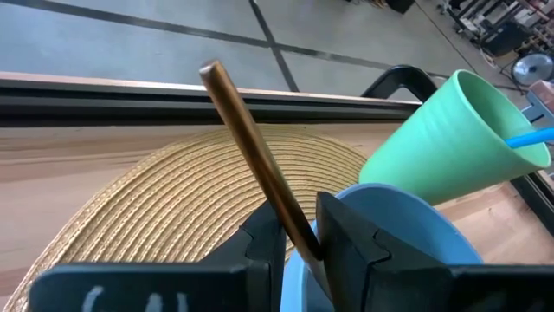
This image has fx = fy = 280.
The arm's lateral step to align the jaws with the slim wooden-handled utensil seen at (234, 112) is 2.1 centimetres to the left.
